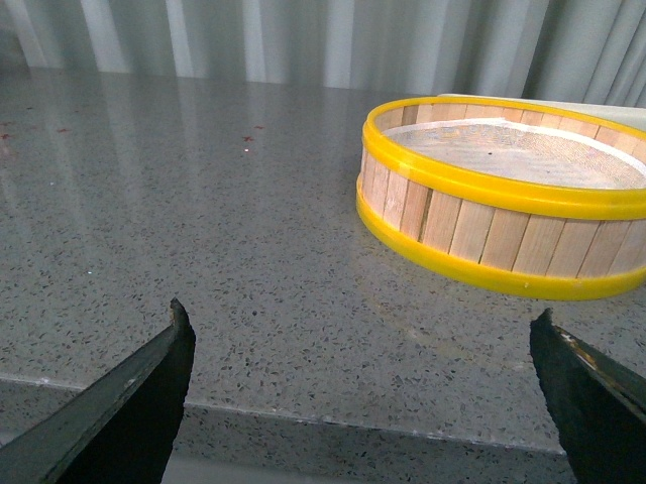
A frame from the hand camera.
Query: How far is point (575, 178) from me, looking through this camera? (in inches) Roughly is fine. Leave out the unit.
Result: 13
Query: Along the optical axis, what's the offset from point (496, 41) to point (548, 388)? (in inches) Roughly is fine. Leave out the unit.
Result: -23
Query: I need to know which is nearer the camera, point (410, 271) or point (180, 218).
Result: point (410, 271)
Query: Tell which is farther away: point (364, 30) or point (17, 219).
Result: point (364, 30)
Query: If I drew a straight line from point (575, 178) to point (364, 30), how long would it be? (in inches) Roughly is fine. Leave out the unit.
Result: 21
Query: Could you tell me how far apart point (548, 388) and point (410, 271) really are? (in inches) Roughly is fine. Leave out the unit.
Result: 6
